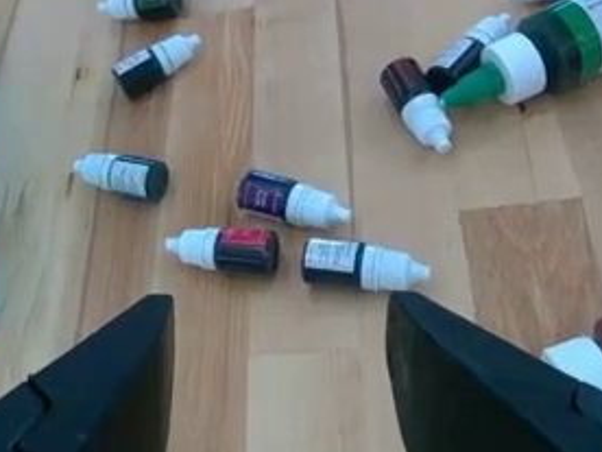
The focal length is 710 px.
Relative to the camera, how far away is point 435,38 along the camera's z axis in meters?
0.350

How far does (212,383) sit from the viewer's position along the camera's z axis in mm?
278

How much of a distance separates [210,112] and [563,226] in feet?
0.558

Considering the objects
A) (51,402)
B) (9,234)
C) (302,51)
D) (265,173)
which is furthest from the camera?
(302,51)

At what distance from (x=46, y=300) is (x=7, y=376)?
0.037m

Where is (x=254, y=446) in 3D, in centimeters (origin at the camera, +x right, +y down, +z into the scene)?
(-1.8, 8.1, 26.2)

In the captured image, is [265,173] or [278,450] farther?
[265,173]

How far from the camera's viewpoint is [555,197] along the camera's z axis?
0.294m

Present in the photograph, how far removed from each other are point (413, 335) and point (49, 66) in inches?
13.96

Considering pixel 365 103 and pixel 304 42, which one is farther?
pixel 304 42

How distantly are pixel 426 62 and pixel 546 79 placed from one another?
60 mm

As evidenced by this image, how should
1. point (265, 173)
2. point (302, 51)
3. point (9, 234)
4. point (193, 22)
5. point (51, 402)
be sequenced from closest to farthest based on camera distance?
point (51, 402)
point (265, 173)
point (9, 234)
point (302, 51)
point (193, 22)

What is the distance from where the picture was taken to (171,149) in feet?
1.127

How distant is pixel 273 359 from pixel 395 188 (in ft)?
0.296

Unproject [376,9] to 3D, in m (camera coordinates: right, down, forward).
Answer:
(0.038, -0.111, 0.367)

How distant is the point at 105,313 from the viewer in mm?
303

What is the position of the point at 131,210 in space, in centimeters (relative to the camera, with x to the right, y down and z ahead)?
(-8.1, -0.7, 32.8)

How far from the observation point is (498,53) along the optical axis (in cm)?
30.1

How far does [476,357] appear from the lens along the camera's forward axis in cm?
8.5

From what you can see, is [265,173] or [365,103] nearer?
[265,173]

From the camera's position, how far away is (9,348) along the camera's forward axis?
302 millimetres

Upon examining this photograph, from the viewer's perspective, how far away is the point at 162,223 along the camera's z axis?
0.321 meters

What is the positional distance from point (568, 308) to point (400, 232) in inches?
2.70
